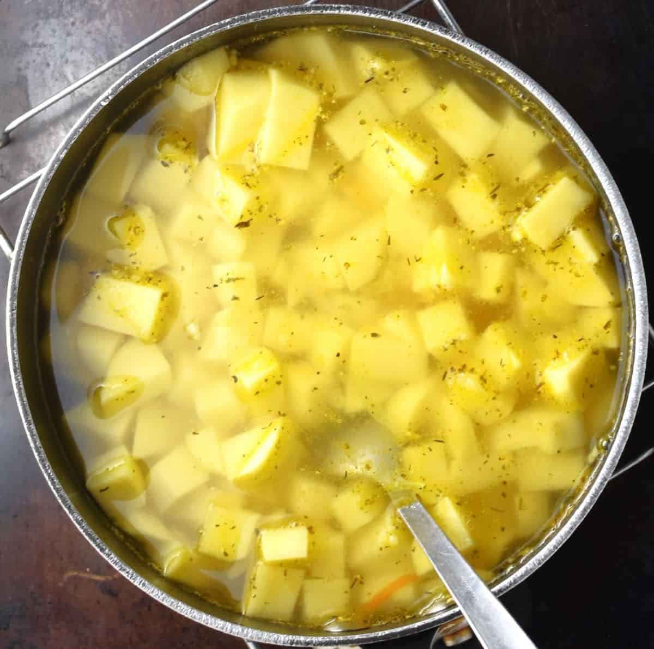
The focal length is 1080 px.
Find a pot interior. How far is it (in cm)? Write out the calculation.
Position in the image: (40, 377)
Edges: (17, 382), (627, 226)
Size in the image = √((627 − 17)² + (382 − 226)²) = 630 px
True size ≈ 24.0 cm
Depth = focal length × true size / size in the image = 1080 × 24.0 / 630 = 41.1 cm
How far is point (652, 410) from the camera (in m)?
0.473
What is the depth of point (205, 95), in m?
0.425
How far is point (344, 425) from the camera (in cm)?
42.6
